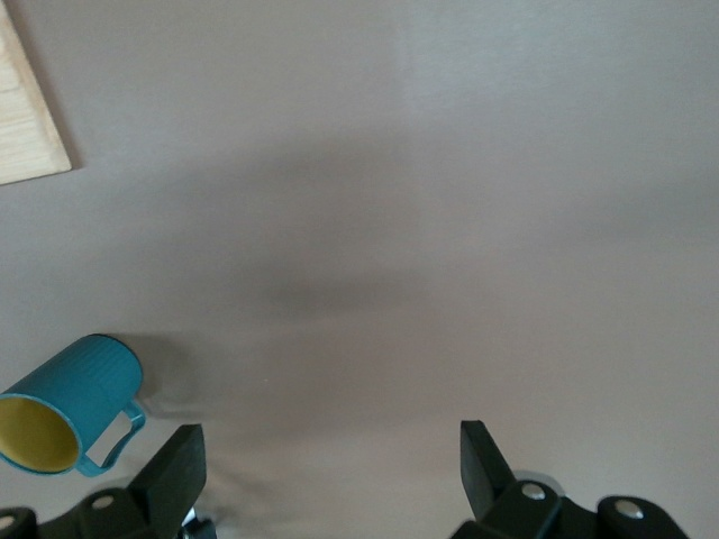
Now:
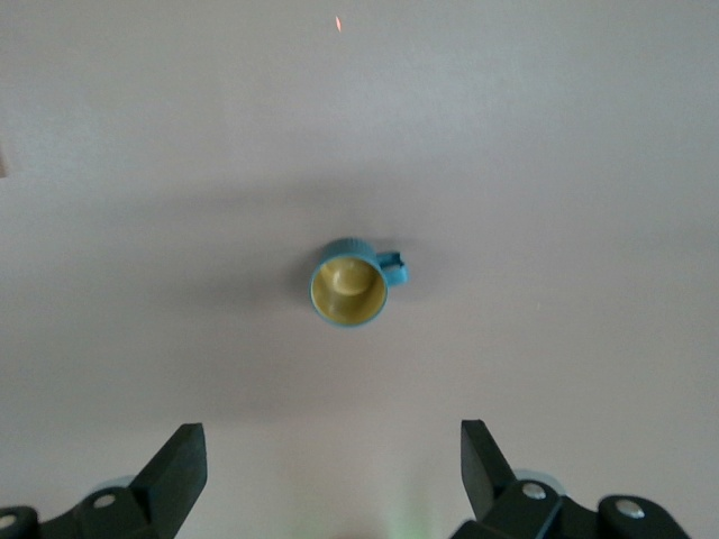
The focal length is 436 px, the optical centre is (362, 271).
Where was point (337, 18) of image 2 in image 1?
out of view
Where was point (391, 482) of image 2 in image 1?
out of view
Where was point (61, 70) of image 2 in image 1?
out of view
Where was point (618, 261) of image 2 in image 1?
out of view
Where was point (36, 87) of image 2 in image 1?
[102, 22]
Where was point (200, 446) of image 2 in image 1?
on the gripper
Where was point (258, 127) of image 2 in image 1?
[445, 35]
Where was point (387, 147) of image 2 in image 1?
[666, 39]
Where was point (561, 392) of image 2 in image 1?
out of view
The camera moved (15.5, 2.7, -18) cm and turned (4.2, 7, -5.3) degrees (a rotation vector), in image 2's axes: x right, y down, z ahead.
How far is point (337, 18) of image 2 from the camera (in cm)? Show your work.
Match in image 1: out of view, so can't triangulate
Depth ≈ 47.3 cm
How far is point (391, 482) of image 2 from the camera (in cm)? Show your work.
Match in image 1: out of view, so can't triangulate
Depth ≈ 64.2 cm
